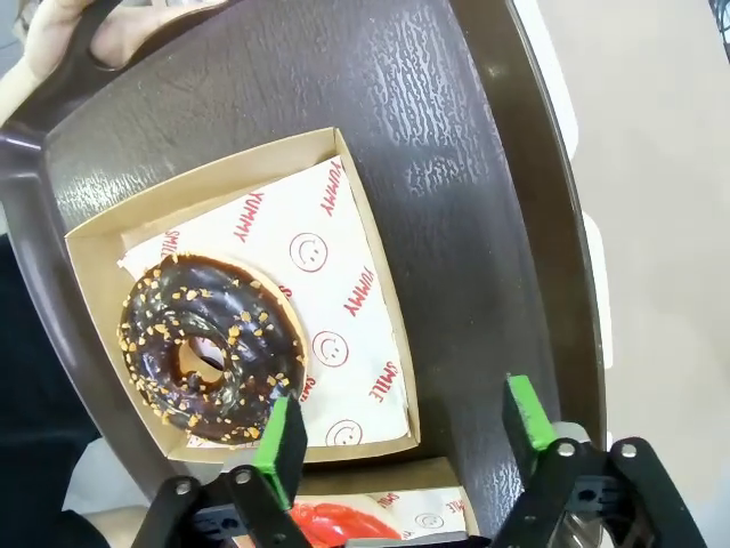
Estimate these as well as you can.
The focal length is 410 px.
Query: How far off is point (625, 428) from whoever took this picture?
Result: 42.0 centimeters
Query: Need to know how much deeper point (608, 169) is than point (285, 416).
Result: 21.9 centimeters
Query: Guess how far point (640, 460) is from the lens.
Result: 8.2 centimeters
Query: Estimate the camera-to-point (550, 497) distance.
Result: 7.8 centimeters
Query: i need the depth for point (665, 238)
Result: 35.0 centimeters
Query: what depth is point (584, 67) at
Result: 31.4 centimeters
